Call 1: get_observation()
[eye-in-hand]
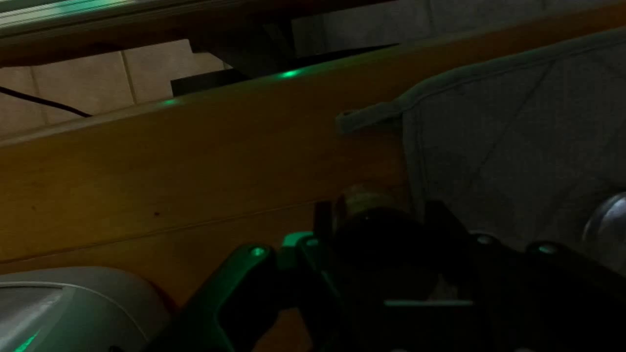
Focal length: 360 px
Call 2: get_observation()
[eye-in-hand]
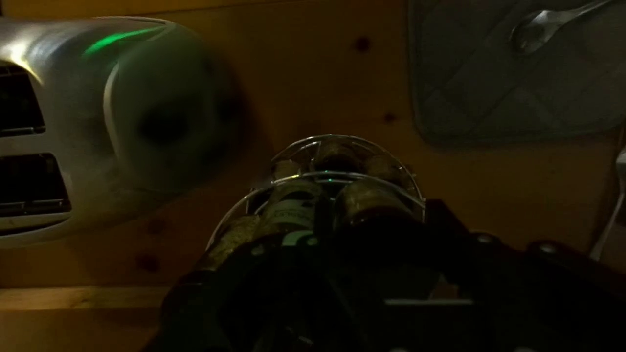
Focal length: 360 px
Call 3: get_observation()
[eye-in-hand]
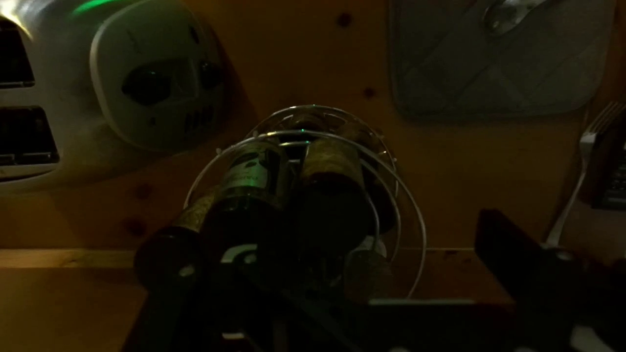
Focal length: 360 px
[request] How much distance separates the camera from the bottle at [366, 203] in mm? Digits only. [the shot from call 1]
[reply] 166
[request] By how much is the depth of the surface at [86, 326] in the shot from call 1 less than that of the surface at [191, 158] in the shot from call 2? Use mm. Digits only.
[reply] 77
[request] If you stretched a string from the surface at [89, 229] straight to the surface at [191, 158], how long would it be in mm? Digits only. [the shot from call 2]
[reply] 81
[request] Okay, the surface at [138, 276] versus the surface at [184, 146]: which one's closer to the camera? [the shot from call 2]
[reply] surface at [184, 146]
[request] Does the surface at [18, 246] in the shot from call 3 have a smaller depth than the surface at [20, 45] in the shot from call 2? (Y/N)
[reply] N.
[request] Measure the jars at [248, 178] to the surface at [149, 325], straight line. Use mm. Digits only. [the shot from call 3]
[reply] 93
